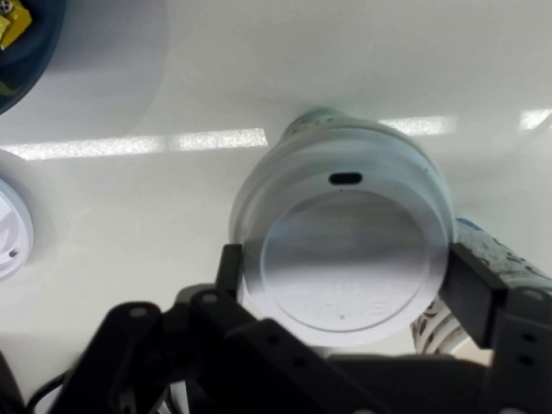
Query: Estimate depth: the lid near (x=342, y=287).
a. 155 mm
b. 283 mm
c. 939 mm
d. 515 mm
Result: a.
Query: Camera-wise, the spot at (x=305, y=307) or the spot at (x=495, y=33), which is closer?
a. the spot at (x=495, y=33)
b. the spot at (x=305, y=307)
Result: b.
Query: What distance is there between the spot at (x=305, y=307) and the lid near (x=342, y=287)? No need to be exact.
Result: 16 mm
Query: For this image, determine the depth of the spot at (x=45, y=80).
a. 582 mm
b. 268 mm
c. 123 mm
d. 1264 mm
Result: b.
Query: Which is the more faraway one, the spot at (x=444, y=258) or the spot at (x=313, y=16)?
a. the spot at (x=444, y=258)
b. the spot at (x=313, y=16)
Result: b.
